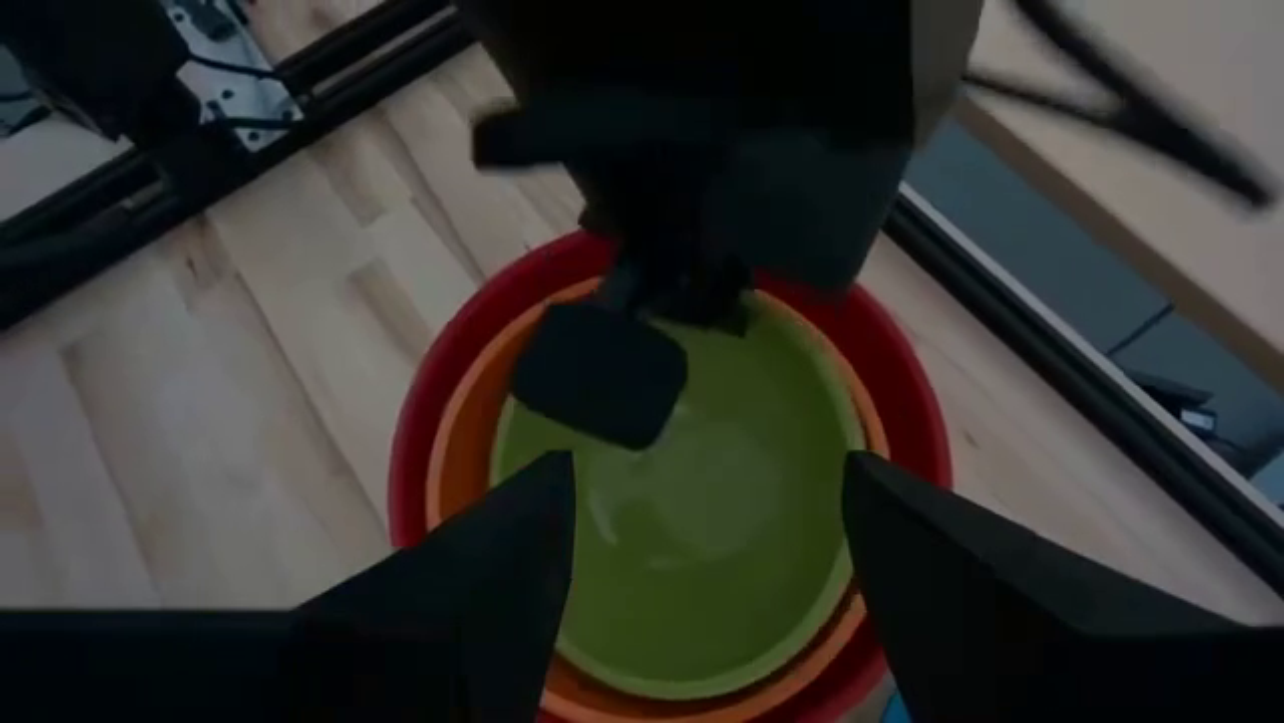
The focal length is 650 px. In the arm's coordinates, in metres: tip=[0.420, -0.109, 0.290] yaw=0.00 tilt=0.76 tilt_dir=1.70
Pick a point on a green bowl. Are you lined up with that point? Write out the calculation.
Green bowl: at (711, 575)
Spot straight below the gripper: (721, 588)
Gap right in the image ~ -0.004 m
Gap up in the image ~ 0.004 m
Image right, in the arm's axes = (cos(yaw), sin(yaw)) = (cos(0.00), sin(0.00)) = (1.000, 0.000)
Image up, in the arm's axes = (-sin(yaw), cos(yaw)) = (0.000, 1.000)
Move = gap right * image right + gap up * image up = -0.004 * (1.000, 0.000) + 0.004 * (0.000, 1.000) = (-0.004, 0.004) m
New position = tip + move = (0.420, -0.109) + (-0.004, 0.004) = (0.416, -0.105) m
Distance to move = sqrt((-0.004)**2 + 0.004**2) = 0.006 m
Lined up (within 0.02 m)? 0.006 < 0.02, so yes
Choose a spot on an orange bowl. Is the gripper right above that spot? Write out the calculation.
Orange bowl: at (470, 444)
Spot straight below the gripper: (721, 588)
Gap right in the image ~ -0.122 m
Gap up in the image ~ 0.063 m
Image right, in the arm's axes = (cos(yaw), sin(yaw)) = (cos(0.00), sin(0.00)) = (1.000, 0.000)
Image up, in the arm's axes = (-sin(yaw), cos(yaw)) = (0.000, 1.000)
Move = gap right * image right + gap up * image up = -0.122 * (1.000, 0.000) + 0.063 * (0.000, 1.000) = (-0.122, 0.063) m
New position = tip + move = (0.420, -0.109) + (-0.122, 0.063) = (0.298, -0.046) m
Distance to move = sqrt((-0.122)**2 + 0.063**2) = 0.137 m
Lined up (within 0.02 m)? 0.137 >= 0.02, so no
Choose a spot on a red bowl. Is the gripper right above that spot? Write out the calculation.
Red bowl: at (857, 324)
Spot straight below the gripper: (721, 588)
Gap right in the image ~ 0.076 m
Gap up in the image ~ 0.125 m
Image right, in the arm's axes = (cos(yaw), sin(yaw)) = (cos(0.00), sin(0.00)) = (1.000, 0.000)
Image up, in the arm's axes = (-sin(yaw), cos(yaw)) = (0.000, 1.000)
Move = gap right * image right + gap up * image up = 0.076 * (1.000, 0.000) + 0.125 * (0.000, 1.000) = (0.076, 0.125) m
New position = tip + move = (0.420, -0.109) + (0.076, 0.125) = (0.496, 0.016) m
Distance to move = sqrt(0.076**2 + 0.125**2) = 0.146 m
Lined up (within 0.02 m)? 0.146 >= 0.02, so no
